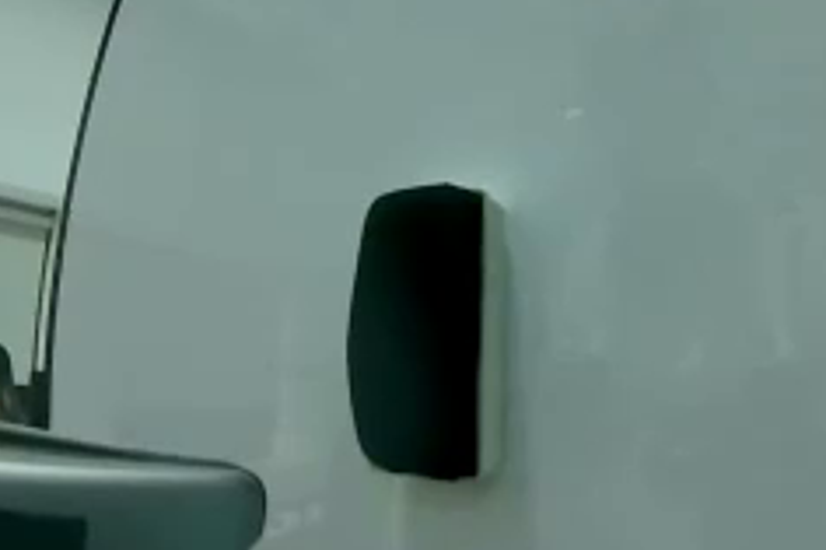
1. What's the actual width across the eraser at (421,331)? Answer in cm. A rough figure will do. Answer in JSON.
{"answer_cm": 6}
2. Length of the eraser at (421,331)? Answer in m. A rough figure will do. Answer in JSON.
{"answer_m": 0.11}
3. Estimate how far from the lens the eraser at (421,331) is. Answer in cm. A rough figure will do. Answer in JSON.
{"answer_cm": 19}
